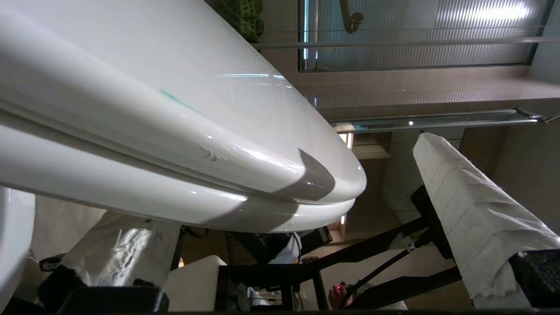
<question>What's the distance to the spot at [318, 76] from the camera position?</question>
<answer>5.9 feet</answer>
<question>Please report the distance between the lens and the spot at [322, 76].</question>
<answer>5.8 feet</answer>
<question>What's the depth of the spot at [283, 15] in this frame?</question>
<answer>5.5 feet</answer>
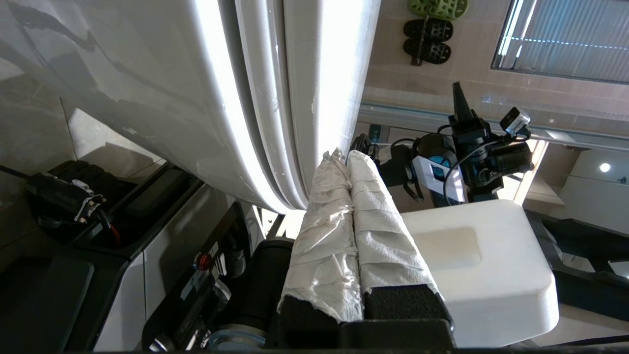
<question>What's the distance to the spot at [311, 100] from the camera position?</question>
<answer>0.4 feet</answer>
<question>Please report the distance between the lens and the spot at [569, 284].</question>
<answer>1.0 feet</answer>
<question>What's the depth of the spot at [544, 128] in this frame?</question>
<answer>3.7 feet</answer>
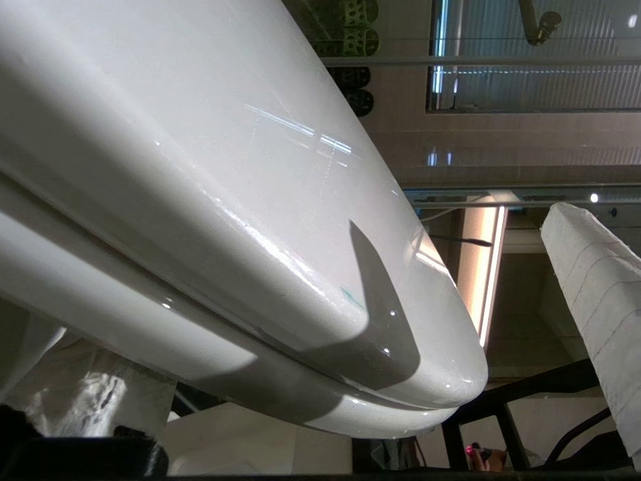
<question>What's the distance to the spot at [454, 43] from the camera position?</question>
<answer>5.5 feet</answer>
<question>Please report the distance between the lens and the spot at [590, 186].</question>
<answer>3.9 feet</answer>
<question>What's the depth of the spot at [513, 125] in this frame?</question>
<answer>5.6 feet</answer>
